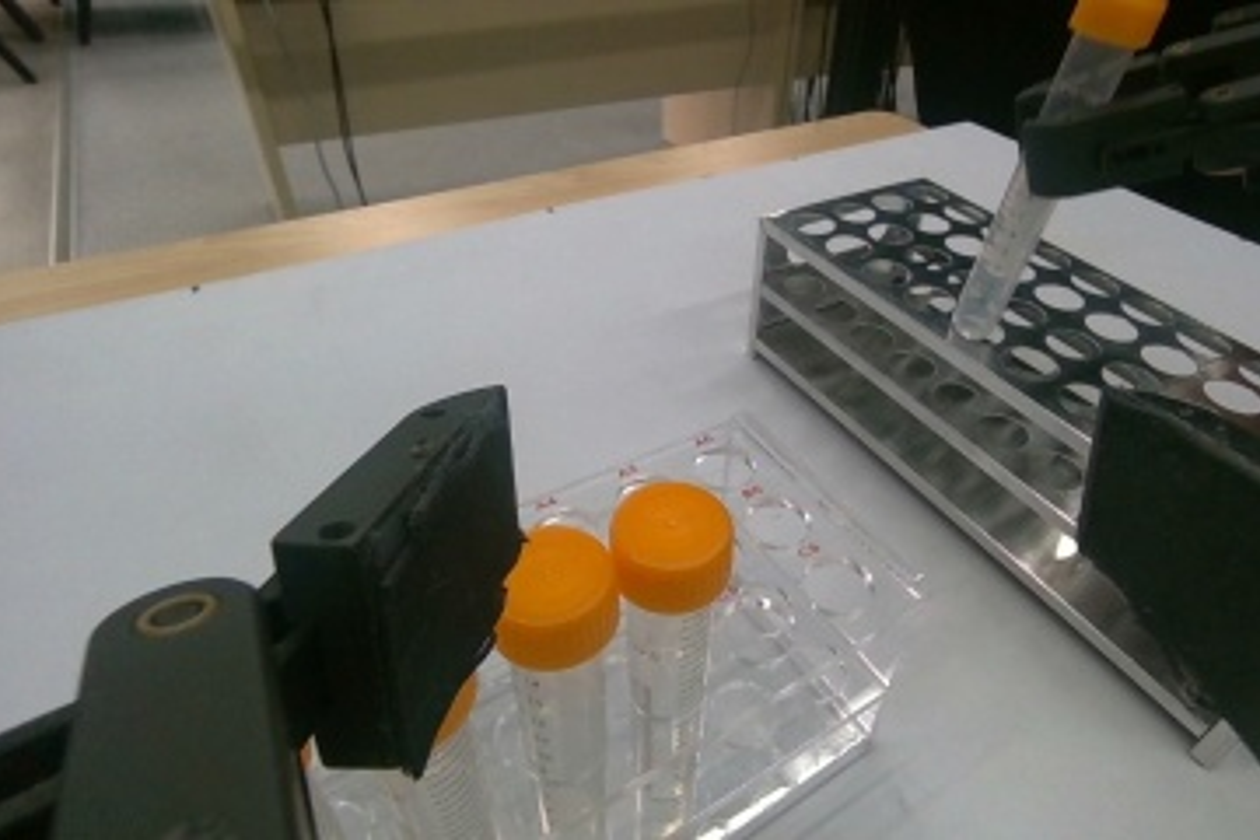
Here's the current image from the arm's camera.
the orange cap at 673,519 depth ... 0.128 meters
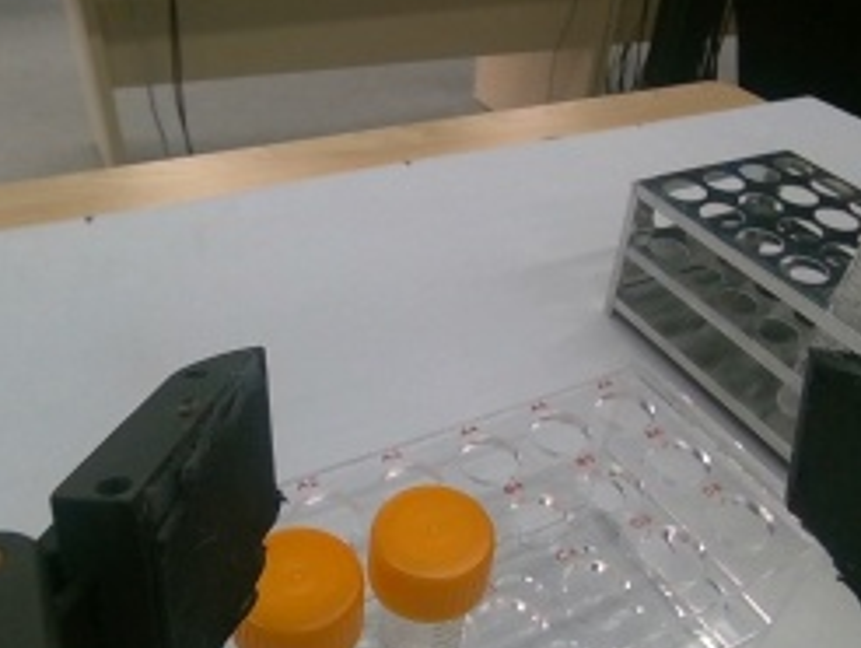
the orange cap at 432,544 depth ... 0.123 meters
